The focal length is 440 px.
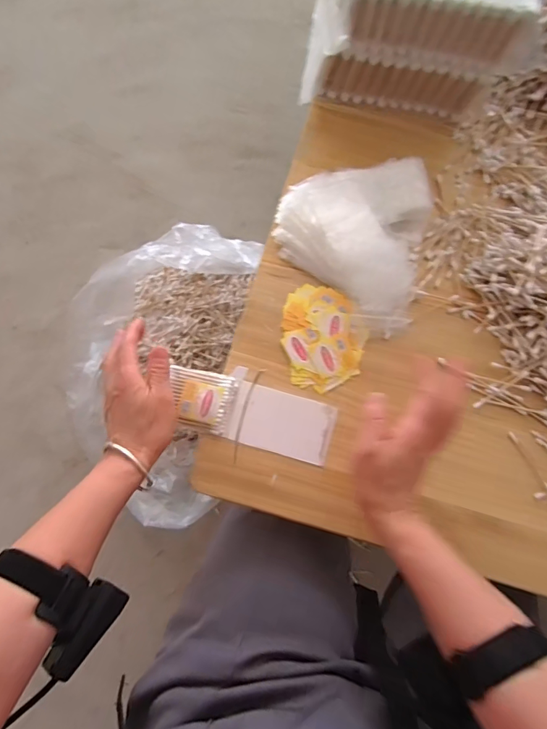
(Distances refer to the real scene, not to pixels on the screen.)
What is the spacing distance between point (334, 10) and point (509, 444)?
49.2 cm

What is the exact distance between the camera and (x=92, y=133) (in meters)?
1.287

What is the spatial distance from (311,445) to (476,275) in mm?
261

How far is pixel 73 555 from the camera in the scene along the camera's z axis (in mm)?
327

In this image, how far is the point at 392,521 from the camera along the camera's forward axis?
0.341m

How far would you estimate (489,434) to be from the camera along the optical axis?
45.4cm

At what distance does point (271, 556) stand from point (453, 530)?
0.627 ft

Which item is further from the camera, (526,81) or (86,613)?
(526,81)

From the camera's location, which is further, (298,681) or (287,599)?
(287,599)

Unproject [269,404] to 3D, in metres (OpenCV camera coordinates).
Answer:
(-0.004, 0.040, 0.447)

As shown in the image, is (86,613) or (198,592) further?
(198,592)

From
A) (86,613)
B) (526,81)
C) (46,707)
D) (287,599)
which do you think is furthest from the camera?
(46,707)

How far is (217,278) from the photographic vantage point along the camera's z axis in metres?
0.873

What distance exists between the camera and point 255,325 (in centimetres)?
47.1

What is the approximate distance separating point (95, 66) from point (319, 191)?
3.872 ft

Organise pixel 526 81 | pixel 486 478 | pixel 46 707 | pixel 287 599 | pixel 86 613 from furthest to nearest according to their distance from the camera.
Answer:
pixel 46 707 → pixel 526 81 → pixel 486 478 → pixel 287 599 → pixel 86 613

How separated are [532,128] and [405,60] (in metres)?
0.186

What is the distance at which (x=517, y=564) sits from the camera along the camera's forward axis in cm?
42.9

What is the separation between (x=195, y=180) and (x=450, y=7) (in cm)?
69.8

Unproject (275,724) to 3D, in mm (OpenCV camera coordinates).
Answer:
(2, 266, 335)

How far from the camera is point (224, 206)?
98.8 cm

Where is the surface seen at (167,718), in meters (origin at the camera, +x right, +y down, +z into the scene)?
(-0.083, 0.278, 0.358)

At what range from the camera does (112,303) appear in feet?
2.621
